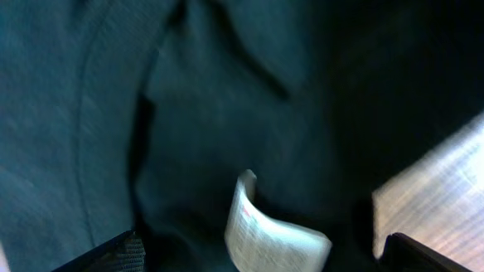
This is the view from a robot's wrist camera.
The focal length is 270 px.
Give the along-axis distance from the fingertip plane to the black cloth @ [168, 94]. 6.7 centimetres
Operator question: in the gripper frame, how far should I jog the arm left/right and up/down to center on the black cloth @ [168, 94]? left: 5.0 centimetres / up: 3.9 centimetres
